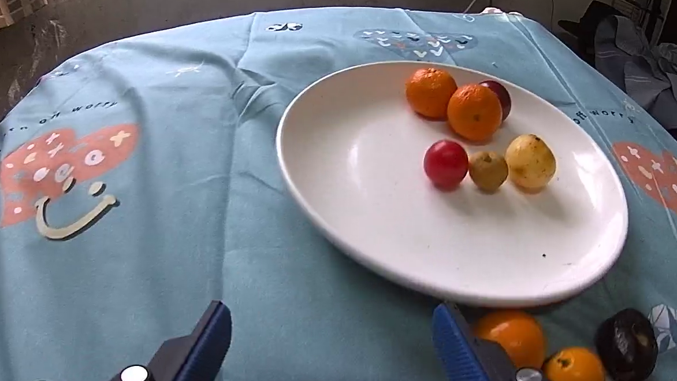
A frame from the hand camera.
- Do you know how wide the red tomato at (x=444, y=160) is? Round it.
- 3 centimetres
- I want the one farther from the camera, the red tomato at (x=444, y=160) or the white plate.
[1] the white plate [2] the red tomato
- [1]
